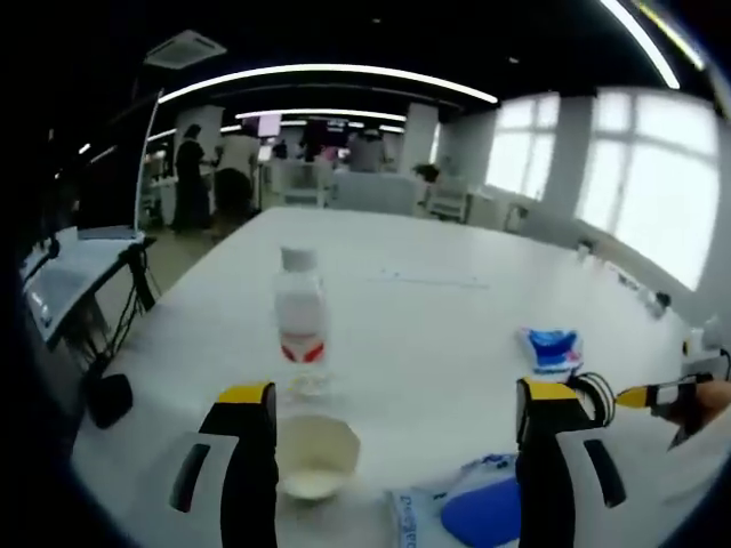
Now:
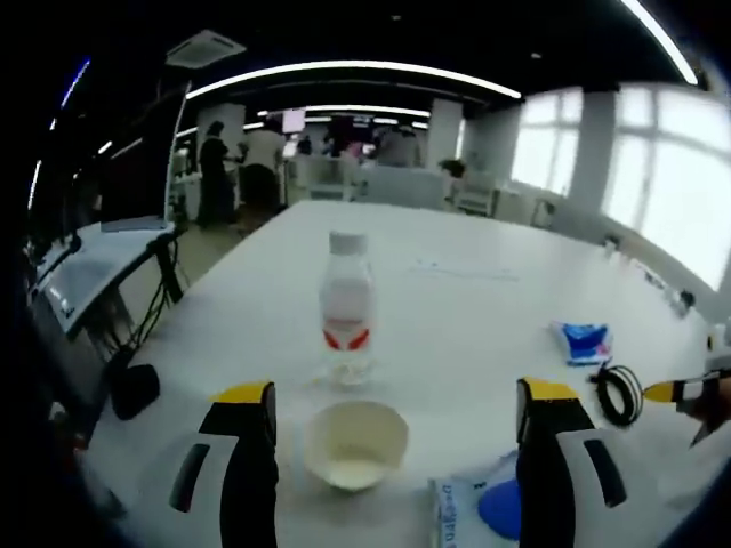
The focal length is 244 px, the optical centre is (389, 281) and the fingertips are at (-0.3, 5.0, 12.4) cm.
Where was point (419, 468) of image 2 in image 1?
[376, 480]
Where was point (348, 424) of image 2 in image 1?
[302, 436]
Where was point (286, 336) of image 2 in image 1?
[249, 346]
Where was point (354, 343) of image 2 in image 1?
[309, 355]
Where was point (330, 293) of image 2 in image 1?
[284, 307]
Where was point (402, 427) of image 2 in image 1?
[354, 441]
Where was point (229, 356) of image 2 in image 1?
[197, 367]
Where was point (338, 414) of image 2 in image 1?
[294, 427]
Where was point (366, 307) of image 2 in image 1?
[319, 321]
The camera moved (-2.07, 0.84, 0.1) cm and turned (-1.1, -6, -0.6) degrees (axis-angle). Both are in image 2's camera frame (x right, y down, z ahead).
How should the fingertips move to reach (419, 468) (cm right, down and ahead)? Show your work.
Same point in image 1: (376, 480)
Lens distortion: too large to triangulate
Estimated depth ≈ 17.9 cm
Right of the camera ≈ 2.9 cm
Down from the camera ≈ 17.8 cm
From the fingertips = (right, down, depth) − fingertips = (2.9, 17.8, 17.9) − (-0.3, 5.0, 12.4) = (3.2, 12.8, 5.5) cm
Would the fingertips close on that exact spot? no
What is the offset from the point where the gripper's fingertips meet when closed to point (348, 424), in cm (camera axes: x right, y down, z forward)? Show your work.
Same point in image 1: (302, 436)
Lens distortion: too large to triangulate
Estimated depth ≈ 16.6 cm
Right of the camera ≈ -3.2 cm
Down from the camera ≈ 11.3 cm
From the fingertips = (right, down, depth) − fingertips = (-3.2, 11.3, 16.6) − (-0.3, 5.0, 12.4) = (-2.9, 6.3, 4.2) cm
Would the fingertips close on that exact spot? no
